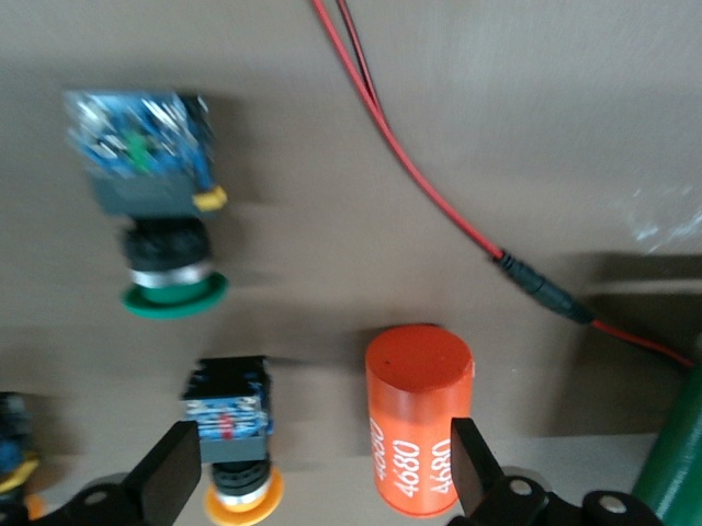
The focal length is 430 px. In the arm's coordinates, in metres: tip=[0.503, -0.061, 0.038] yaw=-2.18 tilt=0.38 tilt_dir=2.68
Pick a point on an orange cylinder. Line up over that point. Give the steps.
Orange cylinder: at (419, 418)
Spot straight below the gripper: (326, 351)
Offset right in the picture ≈ 0.037 m
Offset up in the picture ≈ -0.004 m
Picture right, in the arm's axes = (cos(yaw), sin(yaw)) = (cos(-2.18), sin(-2.18)) = (-0.572, -0.820)
Picture up, in the arm's axes = (-sin(yaw), cos(yaw)) = (0.820, -0.572)
Move = offset right * picture right + offset up * picture up = 0.037 * (-0.572, -0.820) + (-0.004) * (0.820, -0.572) = (-0.024, -0.028) m
New position = tip + move = (0.503, -0.061) + (-0.024, -0.028) = (0.479, -0.089) m
Length of the move = sqrt((-0.024)^2 + (-0.028)^2) = 0.037 m
Lined up before moving (within 0.02 m)? 0.037 >= 0.02, so no
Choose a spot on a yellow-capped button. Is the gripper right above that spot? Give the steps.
Yellow-capped button: at (234, 437)
Spot straight below the gripper: (326, 351)
Offset right in the picture ≈ -0.043 m
Offset up in the picture ≈ -0.024 m
Picture right, in the arm's axes = (cos(yaw), sin(yaw)) = (cos(-2.18), sin(-2.18)) = (-0.572, -0.820)
Picture up, in the arm's axes = (-sin(yaw), cos(yaw)) = (0.820, -0.572)
Move = offset right * picture right + offset up * picture up = -0.043 * (-0.572, -0.820) + (-0.024) * (0.820, -0.572) = (0.005, 0.049) m
New position = tip + move = (0.503, -0.061) + (0.005, 0.049) = (0.508, -0.012) m
Length of the move = sqrt(0.005^2 + 0.049^2) = 0.049 m
Lined up (within 0.02 m)? 0.049 >= 0.02, so no
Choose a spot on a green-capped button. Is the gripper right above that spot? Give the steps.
Green-capped button: at (154, 208)
Spot straight below the gripper: (326, 351)
Offset right in the picture ≈ -0.055 m
Offset up in the picture ≈ 0.084 m
Picture right, in the arm's axes = (cos(yaw), sin(yaw)) = (cos(-2.18), sin(-2.18)) = (-0.572, -0.820)
Picture up, in the arm's axes = (-sin(yaw), cos(yaw)) = (0.820, -0.572)
Move = offset right * picture right + offset up * picture up = -0.055 * (-0.572, -0.820) + 0.084 * (0.820, -0.572) = (0.100, -0.003) m
New position = tip + move = (0.503, -0.061) + (0.100, -0.003) = (0.603, -0.064) m
Length of the move = sqrt(0.100^2 + (-0.003)^2) = 0.100 m
Lined up (within 0.02 m)? 0.100 >= 0.02, so no
